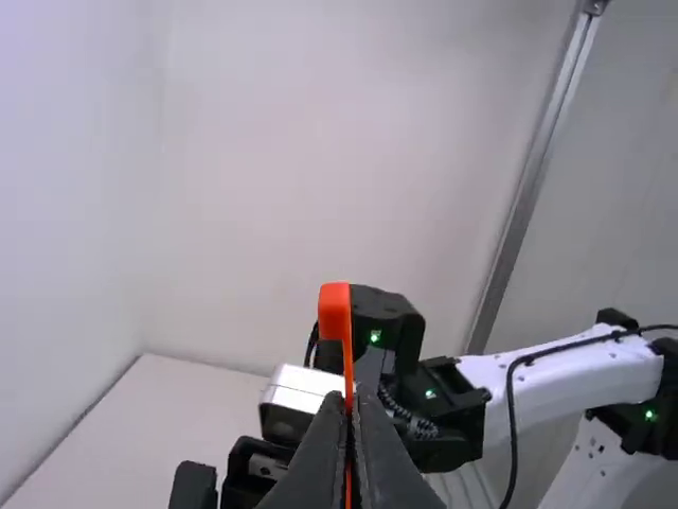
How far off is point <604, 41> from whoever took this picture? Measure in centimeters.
83.3 cm, roughly.
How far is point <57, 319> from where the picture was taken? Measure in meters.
About 0.674 m.
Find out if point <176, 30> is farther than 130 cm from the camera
Nope
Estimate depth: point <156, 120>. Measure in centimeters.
Roughly 88.7 cm from the viewpoint.
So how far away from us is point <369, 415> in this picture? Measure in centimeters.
It's about 7.8 cm away.
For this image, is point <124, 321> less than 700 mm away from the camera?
Nope
